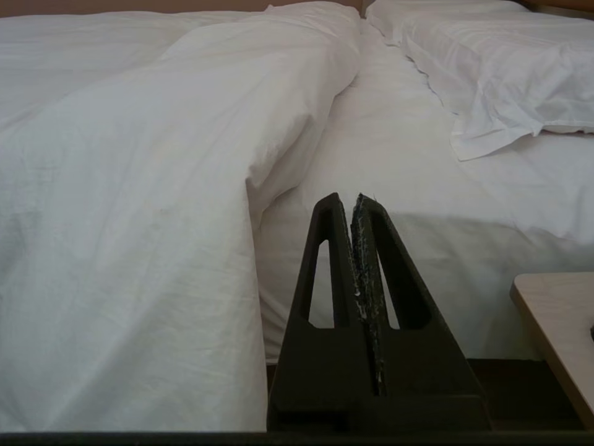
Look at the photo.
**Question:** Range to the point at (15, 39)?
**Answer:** ~1.129 meters

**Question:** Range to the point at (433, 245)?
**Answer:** ~0.455 meters

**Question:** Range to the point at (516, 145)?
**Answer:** ~0.507 meters

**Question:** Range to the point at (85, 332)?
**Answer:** ~0.350 meters

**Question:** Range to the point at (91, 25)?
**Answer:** ~1.428 meters

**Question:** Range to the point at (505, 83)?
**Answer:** ~0.504 meters

